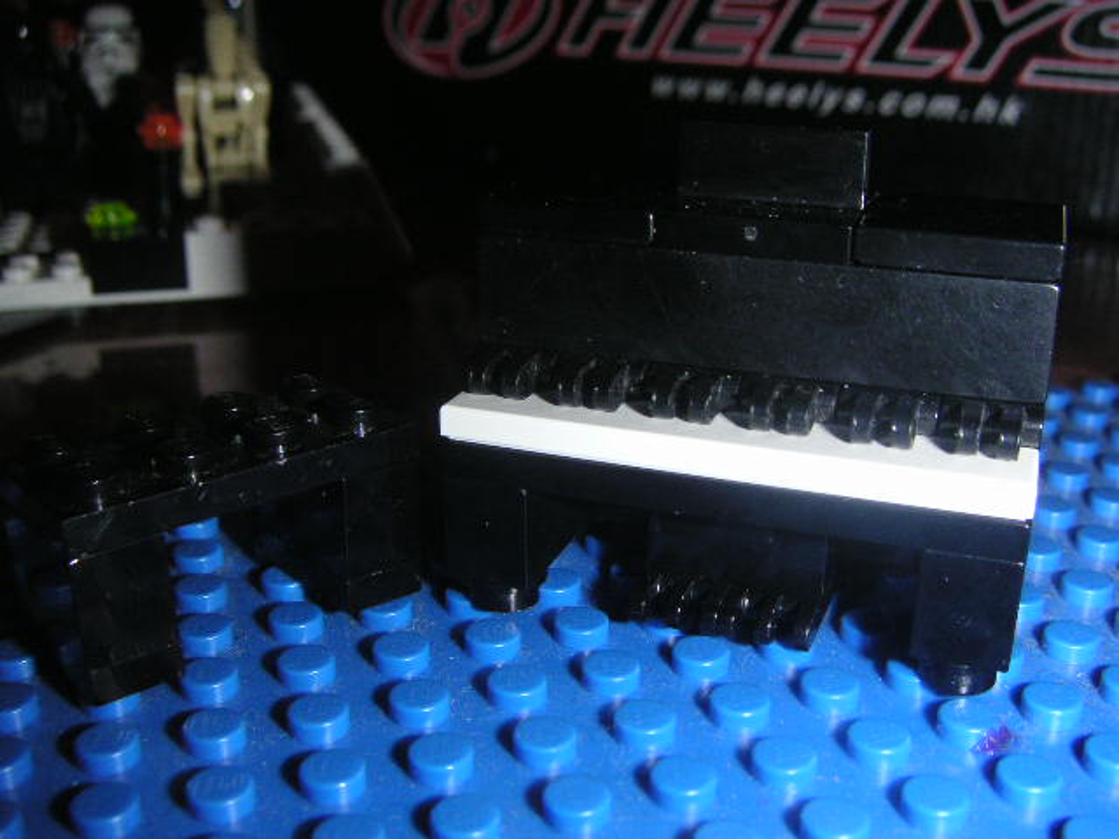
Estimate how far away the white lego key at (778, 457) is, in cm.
10.1
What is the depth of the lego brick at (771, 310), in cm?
10.5
